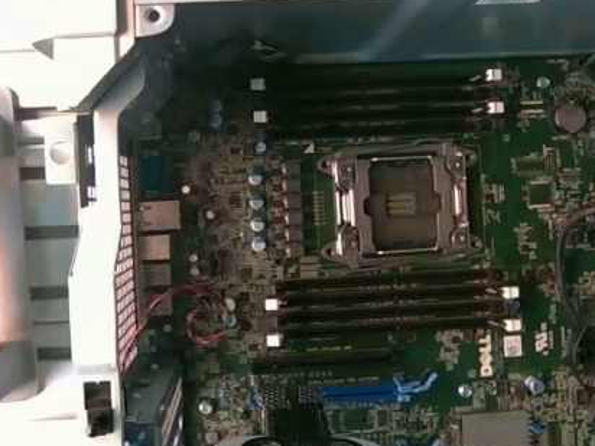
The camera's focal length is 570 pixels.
1. Depth check: which is nearer the camera, the green motherboard circuit board seen at x=556, y=208 or the point at x=106, y=173?
The point at x=106, y=173
2. From the camera's point of view, is the point at x=418, y=182 more than 90cm away?
No
3. distance camera the point at x=23, y=396
In cm, please.
36cm
4. Range to the point at x=566, y=404 (cm)?
38cm
